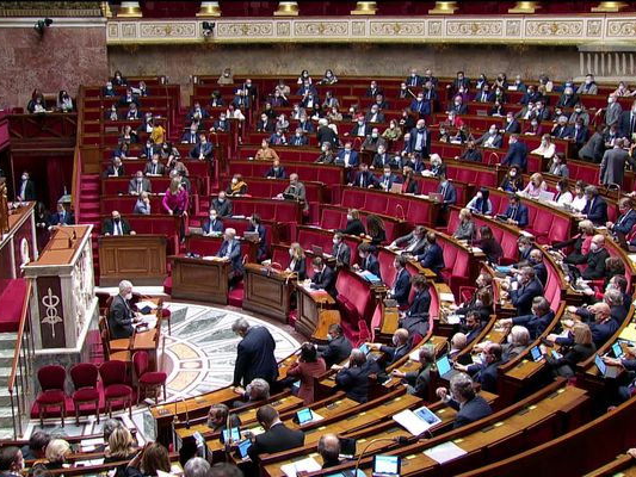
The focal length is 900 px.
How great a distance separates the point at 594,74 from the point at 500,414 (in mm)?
13591

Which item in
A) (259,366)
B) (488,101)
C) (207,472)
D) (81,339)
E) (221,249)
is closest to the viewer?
(207,472)

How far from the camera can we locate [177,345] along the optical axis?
36.9 ft

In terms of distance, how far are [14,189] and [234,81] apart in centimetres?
564

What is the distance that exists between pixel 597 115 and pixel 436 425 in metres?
10.4

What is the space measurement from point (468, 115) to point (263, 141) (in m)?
3.90

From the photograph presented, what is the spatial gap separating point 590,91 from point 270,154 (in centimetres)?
595

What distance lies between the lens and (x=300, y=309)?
1147cm

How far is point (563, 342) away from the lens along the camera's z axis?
701 centimetres

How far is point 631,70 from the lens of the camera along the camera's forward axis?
1742 cm

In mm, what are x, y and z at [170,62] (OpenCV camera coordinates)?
(-3567, -4243, 21683)

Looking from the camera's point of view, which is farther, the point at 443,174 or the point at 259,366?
the point at 443,174

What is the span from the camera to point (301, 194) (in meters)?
13.9

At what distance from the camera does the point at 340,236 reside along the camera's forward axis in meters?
11.6

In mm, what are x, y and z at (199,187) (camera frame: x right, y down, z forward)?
(-2028, -870, 15447)

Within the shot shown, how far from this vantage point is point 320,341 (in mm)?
9095

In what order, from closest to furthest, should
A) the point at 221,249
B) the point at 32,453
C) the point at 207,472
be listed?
1. the point at 207,472
2. the point at 32,453
3. the point at 221,249

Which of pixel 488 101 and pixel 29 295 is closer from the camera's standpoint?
pixel 29 295

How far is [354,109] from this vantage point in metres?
17.9

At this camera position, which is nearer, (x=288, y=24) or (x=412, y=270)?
(x=412, y=270)

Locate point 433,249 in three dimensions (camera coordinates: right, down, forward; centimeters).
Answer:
(134, 13, 1047)

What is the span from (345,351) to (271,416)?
8.29 feet

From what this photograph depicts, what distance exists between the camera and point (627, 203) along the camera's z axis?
10.1 meters
